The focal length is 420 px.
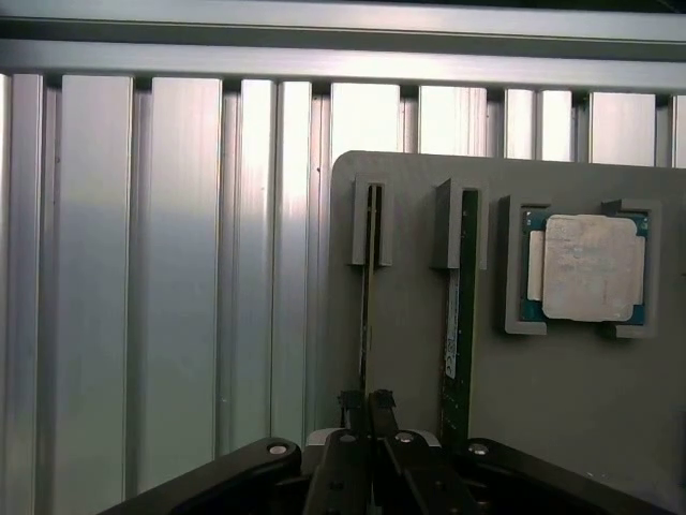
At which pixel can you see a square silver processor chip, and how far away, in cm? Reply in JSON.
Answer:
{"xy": [586, 267], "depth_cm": 17.1}

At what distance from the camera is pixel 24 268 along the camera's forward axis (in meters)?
0.18

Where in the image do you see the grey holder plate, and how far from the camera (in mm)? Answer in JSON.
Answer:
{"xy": [413, 354], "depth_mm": 182}

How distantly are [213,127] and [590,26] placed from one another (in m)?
0.18

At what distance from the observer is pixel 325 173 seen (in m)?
0.19

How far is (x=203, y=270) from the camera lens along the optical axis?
0.19 metres

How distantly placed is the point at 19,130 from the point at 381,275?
0.17 m

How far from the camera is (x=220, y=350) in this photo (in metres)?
0.19

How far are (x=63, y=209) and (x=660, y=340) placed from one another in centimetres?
27.1

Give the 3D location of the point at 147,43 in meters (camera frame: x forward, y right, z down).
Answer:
(0.189, -0.088, -0.099)

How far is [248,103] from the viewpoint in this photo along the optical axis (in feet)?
0.62

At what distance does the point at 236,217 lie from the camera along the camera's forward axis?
0.621 ft

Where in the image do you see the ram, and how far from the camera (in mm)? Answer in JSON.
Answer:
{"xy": [368, 290], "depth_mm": 168}

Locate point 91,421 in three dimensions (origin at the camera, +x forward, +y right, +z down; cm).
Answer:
(18.5, -11.1, 7.0)

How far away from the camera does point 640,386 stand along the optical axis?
0.605 feet

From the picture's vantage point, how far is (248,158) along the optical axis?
18.9 centimetres

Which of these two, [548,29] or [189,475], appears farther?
[548,29]

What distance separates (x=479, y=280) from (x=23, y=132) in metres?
0.21

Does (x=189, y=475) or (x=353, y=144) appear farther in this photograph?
(x=353, y=144)

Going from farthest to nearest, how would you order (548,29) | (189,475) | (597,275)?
(548,29) → (597,275) → (189,475)
